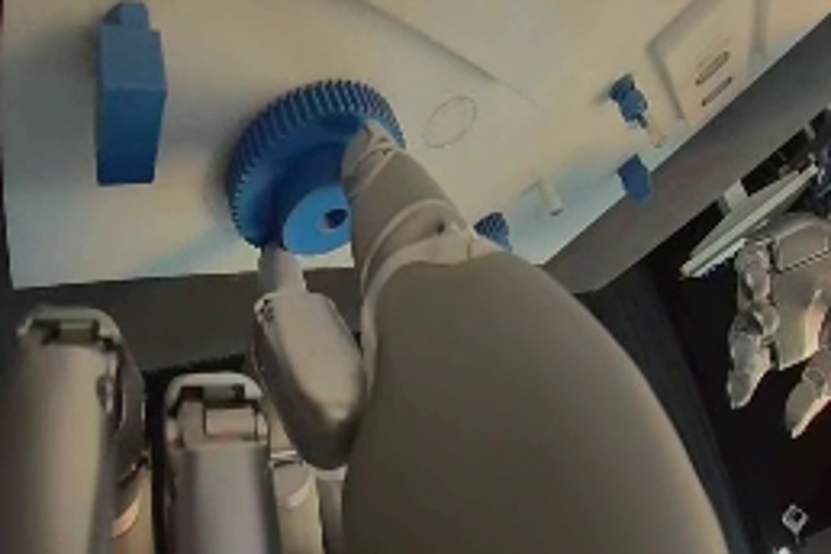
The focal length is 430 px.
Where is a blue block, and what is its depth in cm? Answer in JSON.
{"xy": [130, 78], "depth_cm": 6.3}
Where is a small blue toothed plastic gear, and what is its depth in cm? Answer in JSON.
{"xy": [285, 172], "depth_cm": 12.4}
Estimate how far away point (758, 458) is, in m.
2.146
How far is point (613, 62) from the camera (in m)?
0.166
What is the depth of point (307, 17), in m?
0.096
